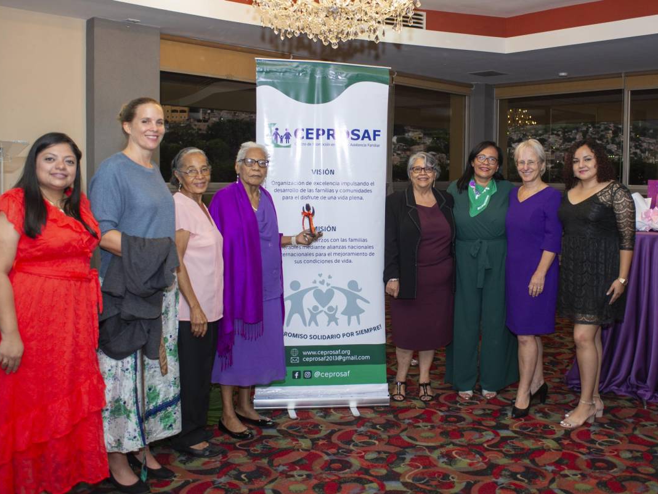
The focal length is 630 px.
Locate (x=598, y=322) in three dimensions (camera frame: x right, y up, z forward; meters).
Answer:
(1.52, -0.43, 3.58)

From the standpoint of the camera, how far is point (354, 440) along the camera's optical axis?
3.44 meters

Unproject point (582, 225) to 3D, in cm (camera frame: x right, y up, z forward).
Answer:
(143, 12, 359)

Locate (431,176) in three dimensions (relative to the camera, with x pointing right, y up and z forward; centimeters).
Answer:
(64, 44, 393)

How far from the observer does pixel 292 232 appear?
3.85 meters

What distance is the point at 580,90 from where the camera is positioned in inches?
345

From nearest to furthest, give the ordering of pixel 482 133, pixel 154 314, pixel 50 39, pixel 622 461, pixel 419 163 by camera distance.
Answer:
pixel 154 314 → pixel 622 461 → pixel 419 163 → pixel 50 39 → pixel 482 133

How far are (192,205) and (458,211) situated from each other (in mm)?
1778

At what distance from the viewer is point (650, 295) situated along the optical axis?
4157 millimetres

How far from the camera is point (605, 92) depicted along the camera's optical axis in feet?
28.2

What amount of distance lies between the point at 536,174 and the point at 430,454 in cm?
175

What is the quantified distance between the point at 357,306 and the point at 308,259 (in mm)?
436

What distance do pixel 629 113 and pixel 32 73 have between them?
23.7ft

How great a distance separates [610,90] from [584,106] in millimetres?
378

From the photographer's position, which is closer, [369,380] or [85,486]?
[85,486]

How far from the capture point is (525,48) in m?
6.88

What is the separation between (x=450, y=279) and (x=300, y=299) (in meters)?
0.97

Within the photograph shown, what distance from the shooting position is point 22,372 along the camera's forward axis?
90.8 inches

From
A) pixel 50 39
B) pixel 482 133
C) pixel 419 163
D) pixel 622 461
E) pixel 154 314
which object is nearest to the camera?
pixel 154 314

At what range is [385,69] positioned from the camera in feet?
12.9

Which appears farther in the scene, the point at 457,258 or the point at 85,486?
the point at 457,258

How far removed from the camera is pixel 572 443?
11.2ft
